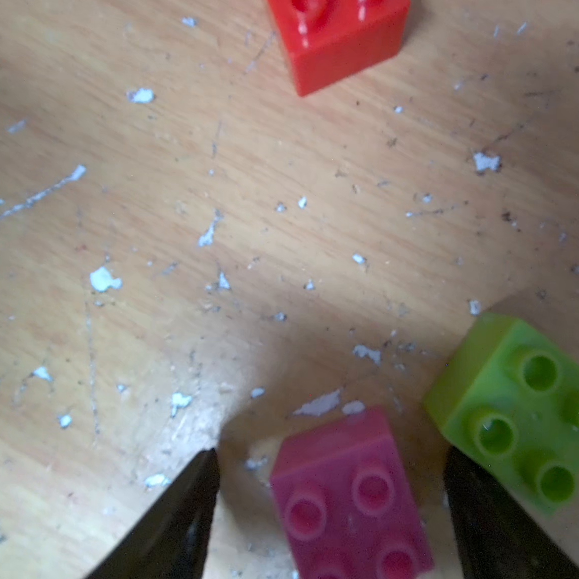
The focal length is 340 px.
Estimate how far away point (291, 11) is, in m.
0.08
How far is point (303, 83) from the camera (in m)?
0.09
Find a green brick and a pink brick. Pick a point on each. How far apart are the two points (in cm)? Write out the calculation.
Green brick: pixel (523, 408), depth ≈ 7.9 cm
Pink brick: pixel (348, 498), depth ≈ 7.9 cm
Offset in the image plane ≈ 4.5 cm
Depth offset = 7.9 - 7.9 = 0.0 cm
Total distance = √(offset in the image plane² + depth offset²) = √(4.5² + 0.0²) = 4.5 cm
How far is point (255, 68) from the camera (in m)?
0.10
